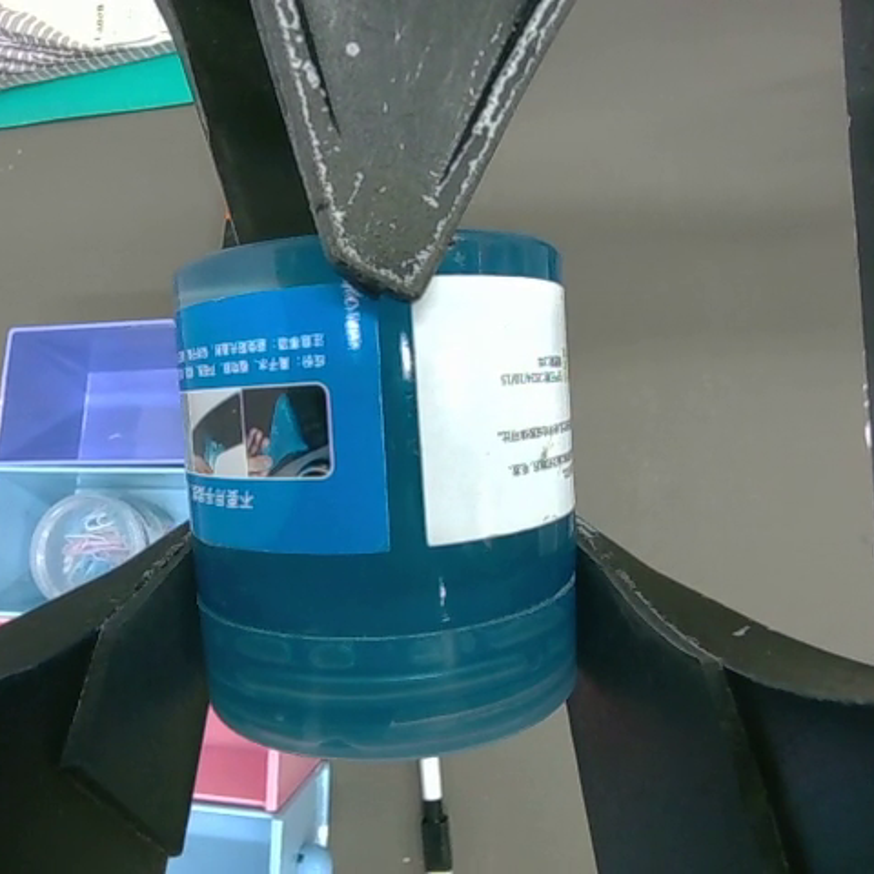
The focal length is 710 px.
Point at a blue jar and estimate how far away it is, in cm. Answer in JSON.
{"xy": [383, 490], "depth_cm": 9.6}
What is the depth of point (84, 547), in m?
0.374
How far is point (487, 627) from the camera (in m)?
0.100
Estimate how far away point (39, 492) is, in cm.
37.8
